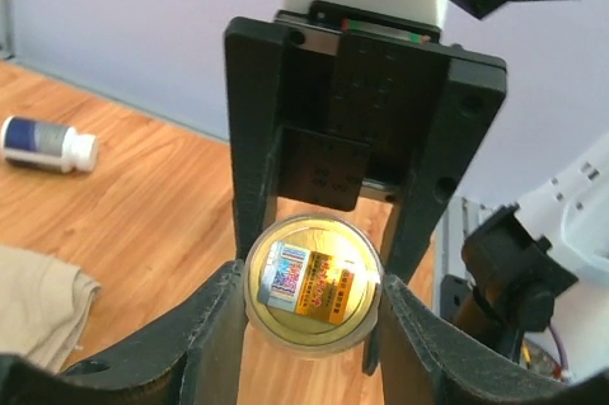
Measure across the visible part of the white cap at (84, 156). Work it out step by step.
Real span ~ 3.9 cm
Opposite edges: (84, 135), (84, 170)
Apparent span = 170 - 135 = 35 px
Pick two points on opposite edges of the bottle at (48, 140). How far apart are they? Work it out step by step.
Real span ~ 5.0 cm
Opposite edges: (44, 169), (52, 123)
Apparent span = sqrt((52 - 44)**2 + (169 - 123)**2) = 47 px
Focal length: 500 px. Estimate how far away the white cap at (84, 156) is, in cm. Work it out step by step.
Depth = focal length * real span / apparent span = 500 * 3.9 / 35 = 55.7 cm
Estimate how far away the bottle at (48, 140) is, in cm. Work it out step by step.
Depth = focal length * real span / apparent span = 500 * 5.0 / 47 = 53.2 cm
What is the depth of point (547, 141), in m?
0.693
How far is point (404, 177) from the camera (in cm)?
20.1
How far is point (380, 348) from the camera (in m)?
0.140
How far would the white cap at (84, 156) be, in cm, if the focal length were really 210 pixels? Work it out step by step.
Depth = focal length * real span / apparent span = 210 * 3.9 / 35 = 23.4 cm
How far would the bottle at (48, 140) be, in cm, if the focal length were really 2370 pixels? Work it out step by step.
Depth = focal length * real span / apparent span = 2370 * 5.0 / 47 = 252.1 cm
